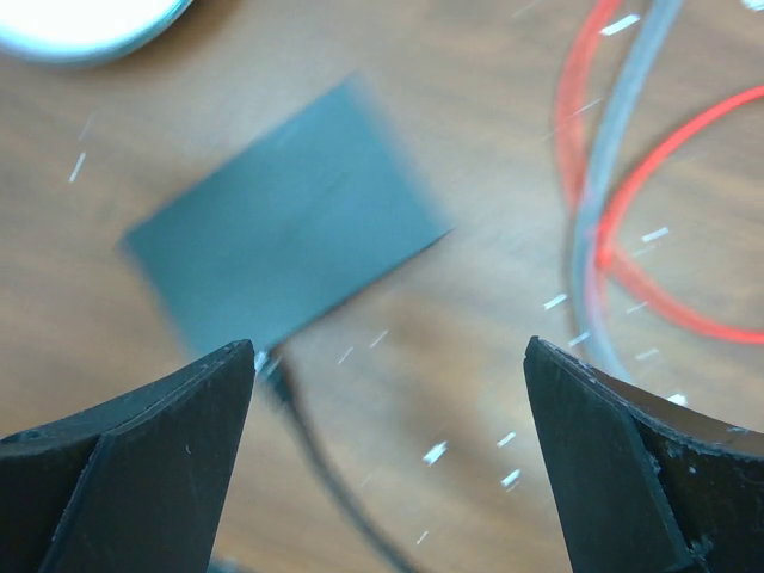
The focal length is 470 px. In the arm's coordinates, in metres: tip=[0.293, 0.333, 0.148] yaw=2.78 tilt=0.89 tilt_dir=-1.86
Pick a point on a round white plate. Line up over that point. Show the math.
Round white plate: at (43, 30)
Going straight down, the gripper lands at: (407, 327)
Gap right in the image: about -0.210 m
Gap up in the image: about 0.172 m
Image right, in the arm's axes = (cos(yaw), sin(yaw)) = (cos(2.78), sin(2.78)) = (-0.935, 0.354)
Image up, in the arm's axes = (-sin(yaw), cos(yaw)) = (-0.354, -0.935)
Move = gap right * image right + gap up * image up = -0.210 * (-0.935, 0.354) + 0.172 * (-0.354, -0.935) = (0.135, -0.235) m
Goal = tip + move = (0.293, 0.333) + (0.135, -0.235) = (0.428, 0.098) m
Length of the move = sqrt(0.135^2 + (-0.235)^2) = 0.271 m
Lined up already (within 0.02 m)? 0.271 >= 0.02, so no
